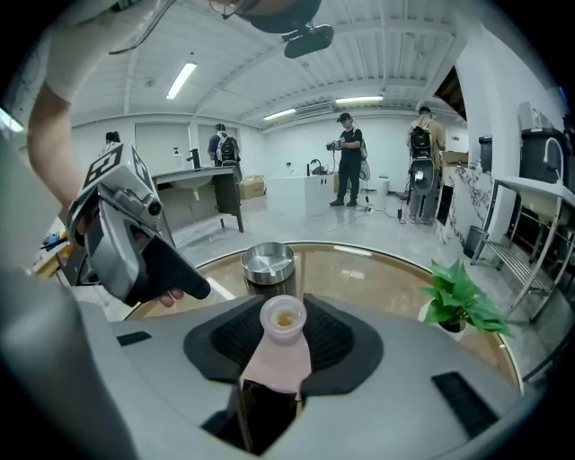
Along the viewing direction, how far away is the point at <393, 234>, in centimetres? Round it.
126 cm
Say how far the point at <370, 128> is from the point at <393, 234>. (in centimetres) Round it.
432 cm
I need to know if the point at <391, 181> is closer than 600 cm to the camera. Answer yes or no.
Yes
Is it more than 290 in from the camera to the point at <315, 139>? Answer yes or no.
No
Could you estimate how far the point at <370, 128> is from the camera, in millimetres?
3423 mm
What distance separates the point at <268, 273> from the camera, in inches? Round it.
8 in
